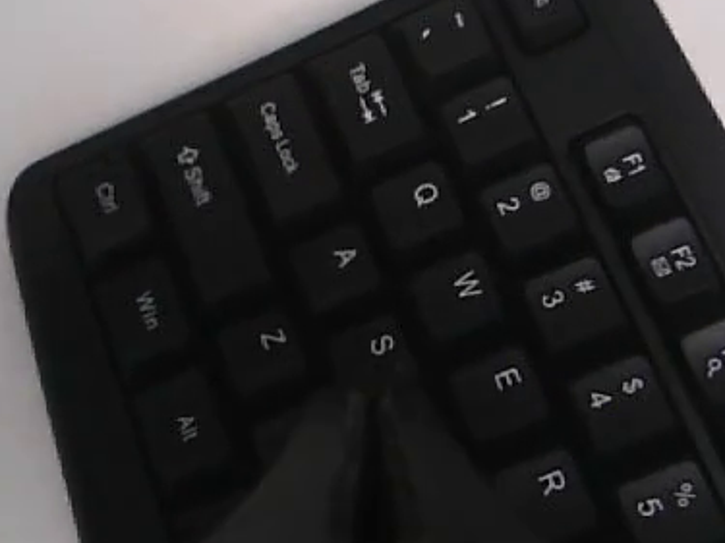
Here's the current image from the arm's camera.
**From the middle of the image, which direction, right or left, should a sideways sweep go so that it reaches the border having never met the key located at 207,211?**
Right.

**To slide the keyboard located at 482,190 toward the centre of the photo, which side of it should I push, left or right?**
Right.

